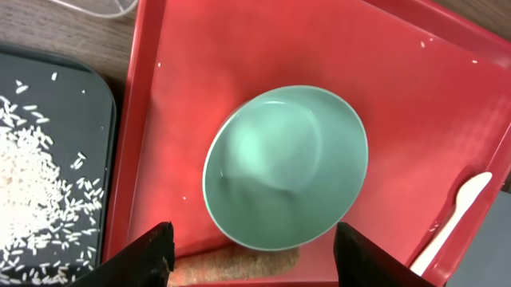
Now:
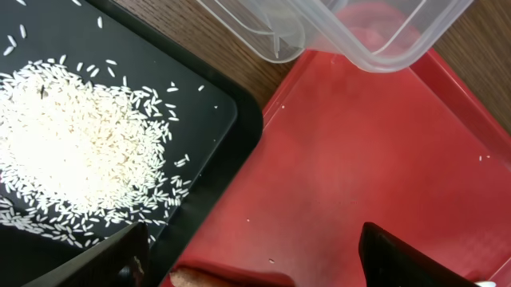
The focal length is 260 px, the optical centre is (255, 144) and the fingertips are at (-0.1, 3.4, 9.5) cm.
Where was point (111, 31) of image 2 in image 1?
out of view
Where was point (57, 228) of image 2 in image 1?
out of view
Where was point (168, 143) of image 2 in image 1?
[52, 147]
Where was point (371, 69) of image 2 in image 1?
out of view
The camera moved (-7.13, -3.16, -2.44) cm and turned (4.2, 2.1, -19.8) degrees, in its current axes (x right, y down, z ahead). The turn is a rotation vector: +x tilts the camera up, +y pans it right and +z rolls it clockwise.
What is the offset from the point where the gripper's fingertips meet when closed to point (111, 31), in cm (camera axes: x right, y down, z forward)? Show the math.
Match in image 1: out of view, so can't triangulate
Estimated depth ≈ 15.9 cm
Right of the camera ≈ -9.0 cm
Down from the camera ≈ -7.0 cm
Offset = (right, down, depth) − fingertips = (-9.0, -7.0, 15.9) − (-0.1, 3.4, 9.5) = (-8.9, -10.4, 6.4) cm
Between the fingers? no
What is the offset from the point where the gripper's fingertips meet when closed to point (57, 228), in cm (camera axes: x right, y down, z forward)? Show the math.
Match in image 1: out of view, so can't triangulate
Estimated depth ≈ 19.3 cm
Right of the camera ≈ -15.0 cm
Down from the camera ≈ 6.3 cm
Offset = (right, down, depth) − fingertips = (-15.0, 6.3, 19.3) − (-0.1, 3.4, 9.5) = (-14.9, 2.9, 9.8) cm
Between the fingers? no
